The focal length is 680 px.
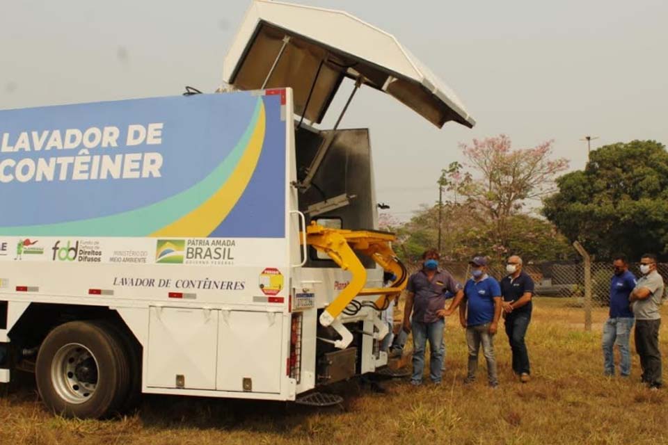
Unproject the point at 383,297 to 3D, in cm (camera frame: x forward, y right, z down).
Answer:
(703, 52, 77)

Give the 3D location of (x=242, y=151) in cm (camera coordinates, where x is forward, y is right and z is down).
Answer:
(576, -78, -60)

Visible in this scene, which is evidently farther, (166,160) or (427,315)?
(427,315)

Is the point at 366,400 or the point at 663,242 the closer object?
the point at 366,400

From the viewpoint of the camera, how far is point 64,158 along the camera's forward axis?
6355mm

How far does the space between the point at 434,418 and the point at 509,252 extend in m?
23.0

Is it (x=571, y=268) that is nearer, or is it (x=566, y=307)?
(x=566, y=307)

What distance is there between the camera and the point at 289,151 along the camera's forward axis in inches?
223

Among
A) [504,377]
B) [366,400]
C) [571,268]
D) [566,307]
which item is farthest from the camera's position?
[571,268]

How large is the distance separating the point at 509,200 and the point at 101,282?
24321 millimetres

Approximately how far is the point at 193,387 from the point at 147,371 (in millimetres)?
447

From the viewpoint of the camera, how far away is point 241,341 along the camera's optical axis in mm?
5516

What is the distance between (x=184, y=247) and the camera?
5750 mm

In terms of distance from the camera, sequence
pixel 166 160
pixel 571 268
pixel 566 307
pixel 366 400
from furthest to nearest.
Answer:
pixel 571 268 > pixel 566 307 > pixel 366 400 > pixel 166 160

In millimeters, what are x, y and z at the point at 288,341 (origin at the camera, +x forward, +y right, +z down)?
(5461, -367, 955)

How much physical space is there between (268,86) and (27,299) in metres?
3.30

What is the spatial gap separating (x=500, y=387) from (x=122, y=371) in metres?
4.32

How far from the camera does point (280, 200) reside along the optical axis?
5578 millimetres

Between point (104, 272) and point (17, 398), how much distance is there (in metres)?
2.21

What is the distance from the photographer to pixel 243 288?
556cm

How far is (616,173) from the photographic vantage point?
85.7 feet

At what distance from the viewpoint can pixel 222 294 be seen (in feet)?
18.4

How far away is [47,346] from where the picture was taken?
623 centimetres
